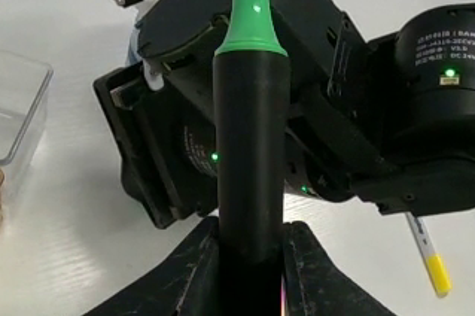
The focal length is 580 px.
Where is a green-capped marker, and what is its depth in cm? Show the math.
Pixel: (252, 64)
Endpoints: (218, 169), (283, 169)
Apparent size = 283 − 218 = 65 px
True size ≈ 1.4 cm
Distance from the camera = focal length × true size / apparent size = 580 × 1.4 / 65 = 12.5 cm
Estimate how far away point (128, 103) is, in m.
0.312
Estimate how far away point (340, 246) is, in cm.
46.3
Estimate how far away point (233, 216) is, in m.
0.122
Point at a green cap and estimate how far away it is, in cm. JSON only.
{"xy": [252, 24], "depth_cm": 12.2}
